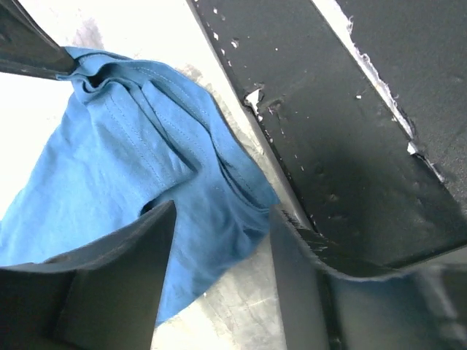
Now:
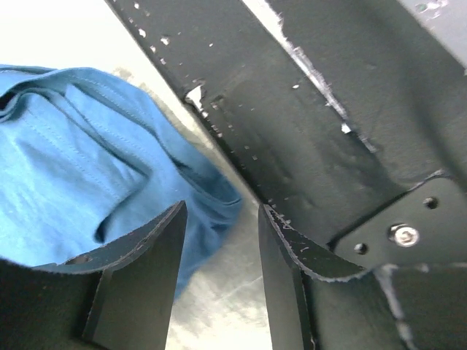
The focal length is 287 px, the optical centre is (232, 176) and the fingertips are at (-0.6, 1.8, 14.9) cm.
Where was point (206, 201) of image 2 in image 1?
[240, 204]
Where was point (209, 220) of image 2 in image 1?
[242, 223]
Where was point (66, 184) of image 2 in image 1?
[125, 165]
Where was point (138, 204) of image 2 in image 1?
[184, 195]
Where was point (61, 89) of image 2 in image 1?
[140, 82]
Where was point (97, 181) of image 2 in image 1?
[150, 167]
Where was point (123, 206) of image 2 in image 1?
[169, 195]
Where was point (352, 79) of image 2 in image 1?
[427, 93]
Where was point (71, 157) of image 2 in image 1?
[134, 143]
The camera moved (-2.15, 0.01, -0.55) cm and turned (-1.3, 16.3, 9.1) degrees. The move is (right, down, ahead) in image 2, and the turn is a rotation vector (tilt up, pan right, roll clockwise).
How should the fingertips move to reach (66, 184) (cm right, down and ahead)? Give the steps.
In image 1: (125, 165)
Lens distortion: small
Without the rotation = (125, 165) rotated by (1.3, -16.3, -9.1) degrees = (17, 183)
Shift in x = 17 - 66 = -49 px
Pixels from centre = 17 - 232 = -215 px
Depth = (focal length * move right - pixels from centre * move ahead) / shift = (287 * (-2.15) - (-215) * (-0.55)) / (-49) = (-617.05 - 118.25) / (-49) = -735.3 / (-49) = 15.0 cm
Right of the camera = (x - centre x) * depth / focal length = (66 - 232) * 15.0 / 287 = -8.7 cm
Down from the camera = (y - centre y) * depth / focal length = (184 - 176) * 15.0 / 287 = 0.4 cm
From the fingertips = (right, down, depth) - fingertips = (-8.7, 0.4, 15.0) - (-0.6, 1.8, 14.9) = (-8.1, -1.4, 0.1) cm
Is that point where the fingertips would close? no
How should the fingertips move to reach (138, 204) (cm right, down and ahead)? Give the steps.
In image 1: (184, 195)
Lens distortion: small
Without the rotation = (184, 195) rotated by (1.3, -16.3, -9.1) degrees = (97, 205)
Shift in x = 97 - 138 = -41 px
Pixels from centre = 97 - 232 = -135 px
Depth = (focal length * move right - pixels from centre * move ahead) / shift = (287 * (-2.15) - (-135) * (-0.55)) / (-41) = (-617.05 - 74.25) / (-41) = -691.3 / (-41) = 16.9 cm
Right of the camera = (x - centre x) * depth / focal length = (138 - 232) * 16.9 / 287 = -5.5 cm
Down from the camera = (y - centre y) * depth / focal length = (204 - 176) * 16.9 / 287 = 1.6 cm
From the fingertips = (right, down, depth) - fingertips = (-5.5, 1.6, 16.9) - (-0.6, 1.8, 14.9) = (-4.9, -0.2, 2.0) cm
Is that point where the fingertips would close? no
